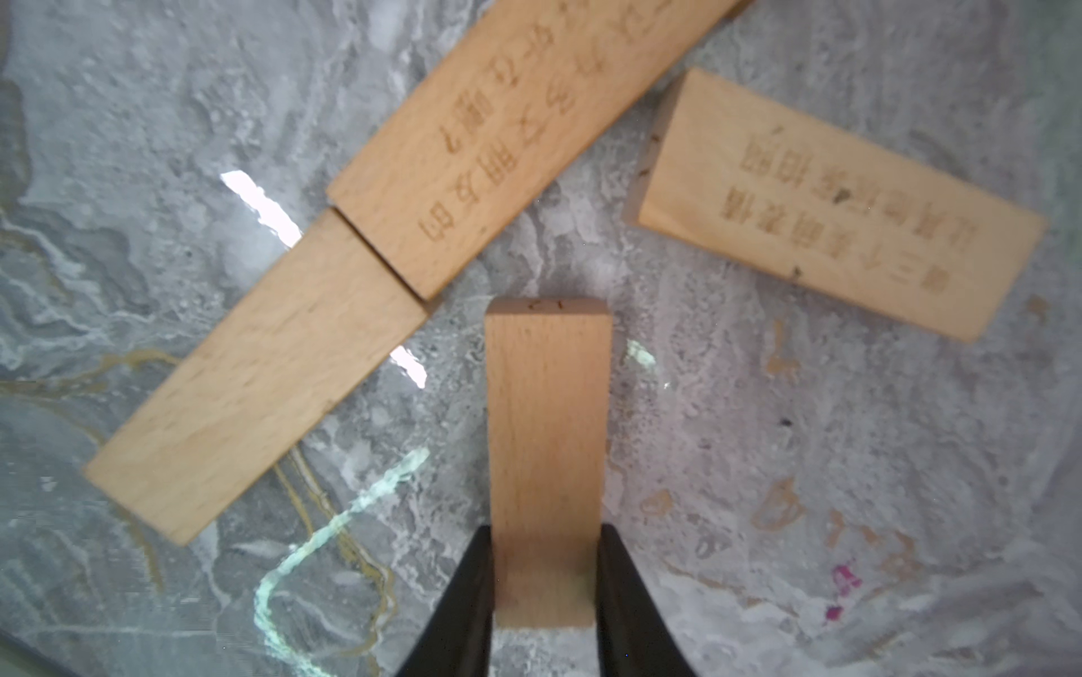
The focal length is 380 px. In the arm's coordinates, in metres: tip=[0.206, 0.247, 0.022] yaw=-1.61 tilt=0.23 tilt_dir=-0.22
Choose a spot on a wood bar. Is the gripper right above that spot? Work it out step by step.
Wood bar: pixel (548, 458)
Going straight down, the gripper lands at: (543, 548)
Gap right in the image ≈ 0.001 m
Gap up in the image ≈ 0.029 m
Image right, in the arm's axes = (cos(yaw), sin(yaw)) = (cos(-1.61), sin(-1.61)) = (-0.039, -0.999)
Image up, in the arm's axes = (-sin(yaw), cos(yaw)) = (0.999, -0.039)
Move = gap right * image right + gap up * image up = 0.001 * (-0.039, -0.999) + 0.029 * (0.999, -0.039) = (0.029, -0.002) m
Goal = tip + move = (0.206, 0.247) + (0.029, -0.002) = (0.235, 0.245) m
Distance to move = sqrt(0.029^2 + (-0.002)^2) = 0.029 m
Lined up (within 0.02 m)? 0.029 >= 0.02, so no
